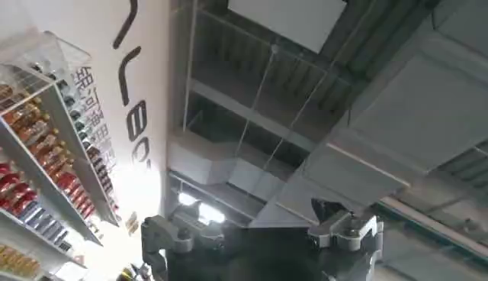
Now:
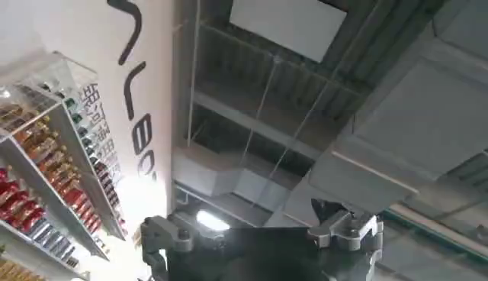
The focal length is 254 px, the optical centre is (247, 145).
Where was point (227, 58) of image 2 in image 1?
[225, 46]
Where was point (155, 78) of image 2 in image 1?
[150, 63]
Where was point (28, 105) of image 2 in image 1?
[18, 86]
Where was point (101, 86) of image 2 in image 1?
[94, 70]
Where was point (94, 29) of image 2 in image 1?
[87, 10]
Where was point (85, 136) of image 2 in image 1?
[78, 120]
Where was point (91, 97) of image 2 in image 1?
[84, 80]
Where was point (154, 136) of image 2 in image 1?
[149, 123]
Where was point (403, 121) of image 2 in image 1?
[398, 115]
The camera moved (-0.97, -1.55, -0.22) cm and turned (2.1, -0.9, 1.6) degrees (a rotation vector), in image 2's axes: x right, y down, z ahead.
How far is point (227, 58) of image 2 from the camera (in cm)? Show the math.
In image 1: (225, 46)
Lens distortion: small
Without the rotation = (225, 46) rotated by (-2.1, 0.9, -1.6) degrees = (227, 57)
Disparity in y = 57 − 58 = -1 px, too small to triangulate
Depth ≈ 400.2 cm
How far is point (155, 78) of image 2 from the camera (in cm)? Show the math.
In image 1: (150, 63)
Lens distortion: small
Without the rotation = (150, 63) rotated by (-2.1, 0.9, -1.6) degrees = (153, 76)
Disparity in x = 153 − 155 = -2 px, too small to triangulate
Depth ≈ 305.2 cm
